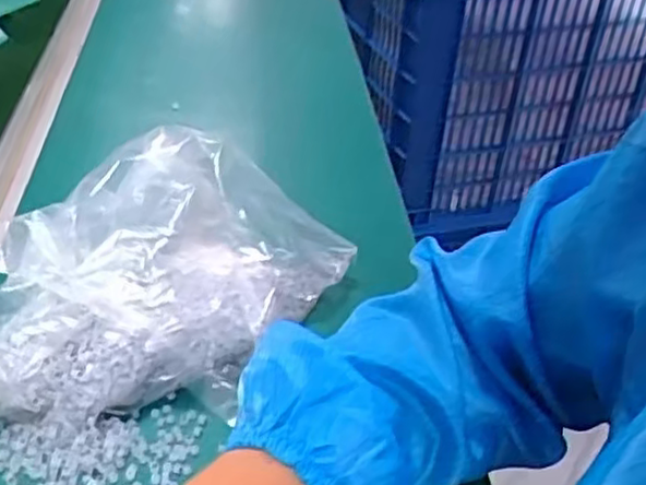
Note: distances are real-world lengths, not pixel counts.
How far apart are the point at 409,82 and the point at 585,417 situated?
72.8 centimetres

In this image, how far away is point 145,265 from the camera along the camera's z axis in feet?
1.50

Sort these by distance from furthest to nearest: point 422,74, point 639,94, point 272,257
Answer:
point 639,94
point 422,74
point 272,257

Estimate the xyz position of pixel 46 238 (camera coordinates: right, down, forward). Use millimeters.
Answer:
(-175, -2, 482)

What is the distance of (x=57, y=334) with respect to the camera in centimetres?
44.3

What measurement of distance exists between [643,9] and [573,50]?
0.384 feet

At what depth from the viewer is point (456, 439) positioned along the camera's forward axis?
370 mm

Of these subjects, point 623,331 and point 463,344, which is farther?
point 463,344

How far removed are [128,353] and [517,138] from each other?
2.806 ft

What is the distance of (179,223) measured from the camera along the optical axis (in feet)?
1.59

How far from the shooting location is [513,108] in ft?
3.68

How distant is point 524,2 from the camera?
100.9 centimetres

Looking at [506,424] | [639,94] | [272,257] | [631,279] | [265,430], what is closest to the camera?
[631,279]

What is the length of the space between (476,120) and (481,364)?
0.78 meters

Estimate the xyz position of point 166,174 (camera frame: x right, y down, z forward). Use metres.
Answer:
(-0.102, -0.044, 0.499)

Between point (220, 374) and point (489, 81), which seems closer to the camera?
point (220, 374)

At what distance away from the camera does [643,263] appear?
0.976ft

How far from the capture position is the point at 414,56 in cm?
103.7

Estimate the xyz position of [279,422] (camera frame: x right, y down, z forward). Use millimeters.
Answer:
(-19, 77, 333)

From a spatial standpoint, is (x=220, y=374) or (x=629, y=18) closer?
(x=220, y=374)

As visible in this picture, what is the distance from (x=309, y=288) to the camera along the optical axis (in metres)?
0.52

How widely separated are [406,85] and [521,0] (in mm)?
179

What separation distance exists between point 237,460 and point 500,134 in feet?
2.97
